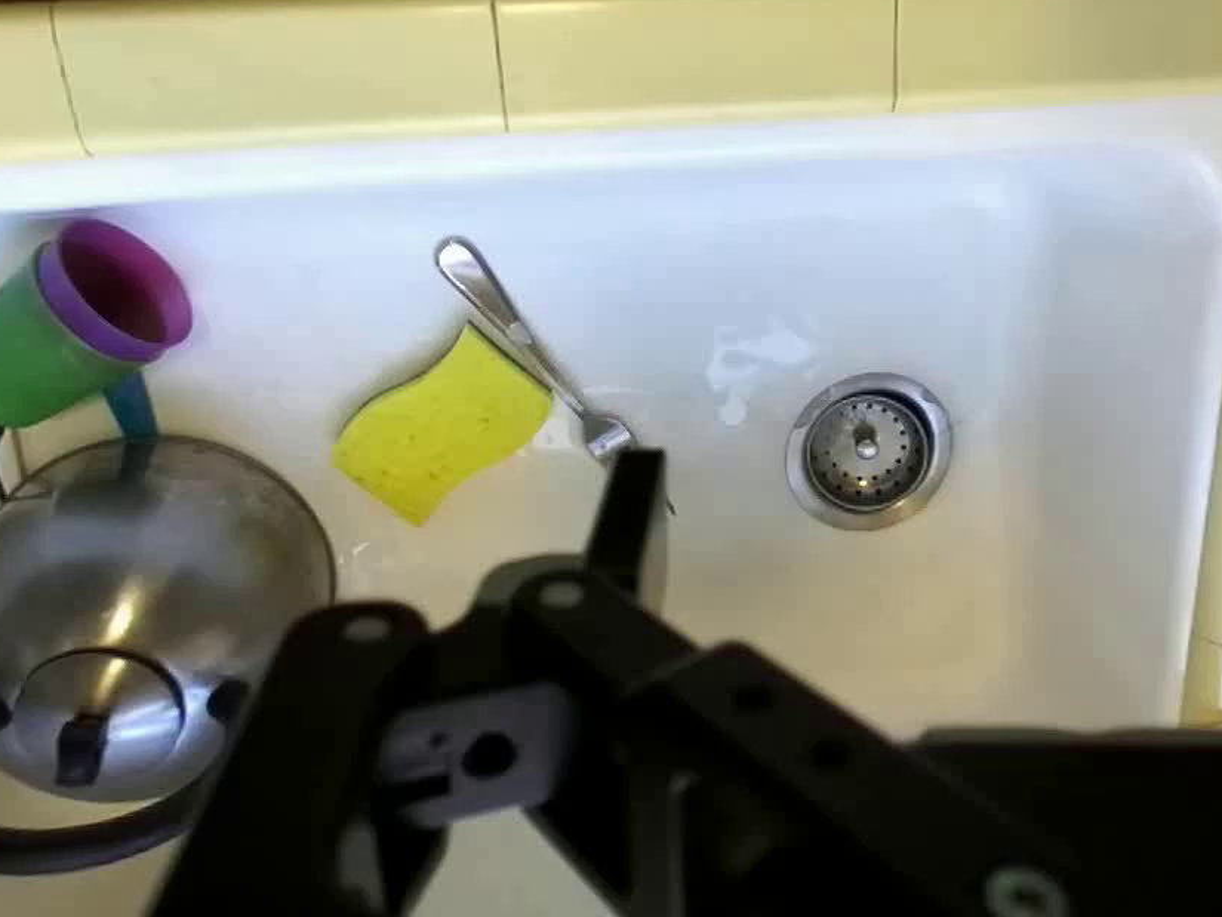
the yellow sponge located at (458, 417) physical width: 7 cm
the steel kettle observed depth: 57 cm
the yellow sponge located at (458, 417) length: 12 cm
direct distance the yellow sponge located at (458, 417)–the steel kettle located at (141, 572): 18 cm
